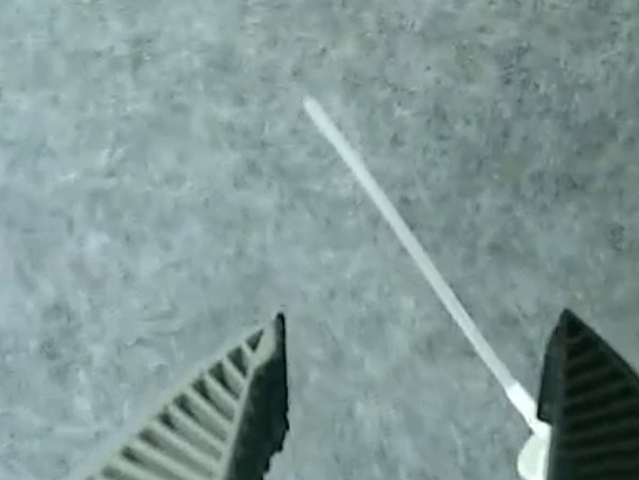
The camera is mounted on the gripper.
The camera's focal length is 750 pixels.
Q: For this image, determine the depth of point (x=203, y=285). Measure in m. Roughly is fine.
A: 0.21 meters
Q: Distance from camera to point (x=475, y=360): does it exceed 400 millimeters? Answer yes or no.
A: no
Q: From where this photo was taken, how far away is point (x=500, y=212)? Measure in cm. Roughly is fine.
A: 19 centimeters
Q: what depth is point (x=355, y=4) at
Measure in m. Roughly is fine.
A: 0.20 meters
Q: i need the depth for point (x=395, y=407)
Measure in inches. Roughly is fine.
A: 8 inches
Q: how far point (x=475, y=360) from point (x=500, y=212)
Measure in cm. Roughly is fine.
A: 4 centimeters
